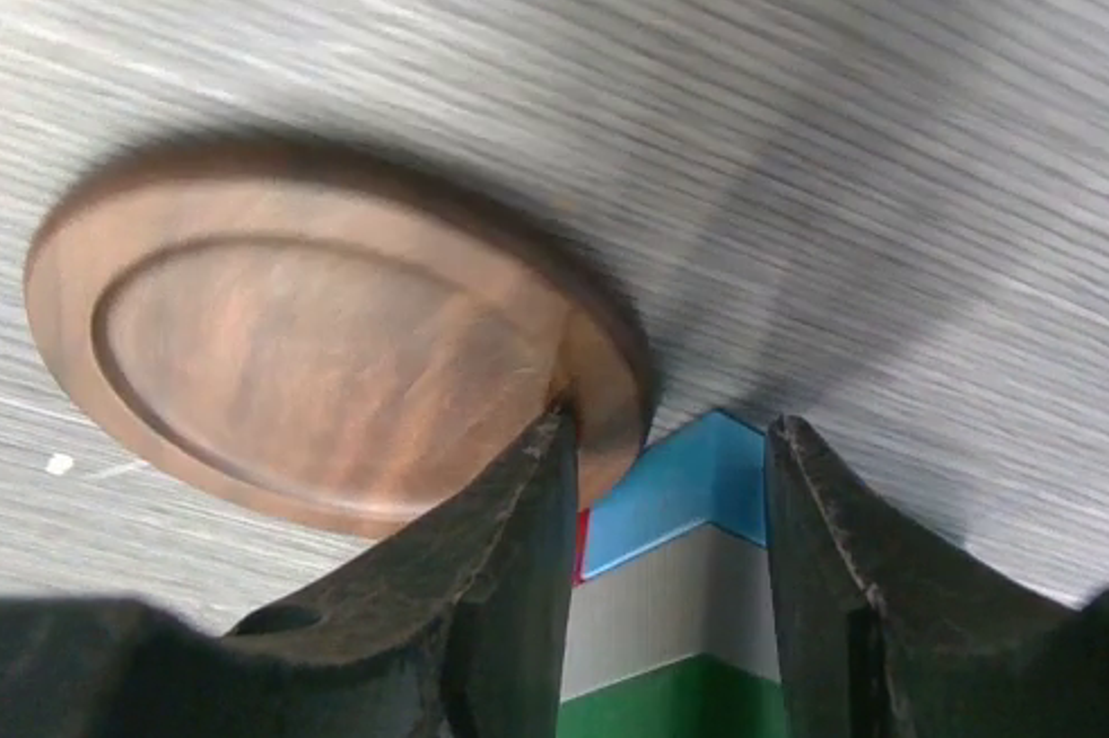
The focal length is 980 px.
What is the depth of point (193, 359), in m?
0.139
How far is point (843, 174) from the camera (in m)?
0.113
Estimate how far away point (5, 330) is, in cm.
14.8
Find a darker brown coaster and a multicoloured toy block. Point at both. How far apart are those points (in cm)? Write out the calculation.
Darker brown coaster: pixel (312, 323), depth ≈ 13.2 cm
Multicoloured toy block: pixel (671, 734), depth ≈ 12.2 cm
Gap across the image ≈ 7.1 cm
Depth gap = 13.2 - 12.2 = 1.0 cm
Total distance = √(gap across the image² + depth gap²) = √(7.1² + 1.0²) = 7.2 cm
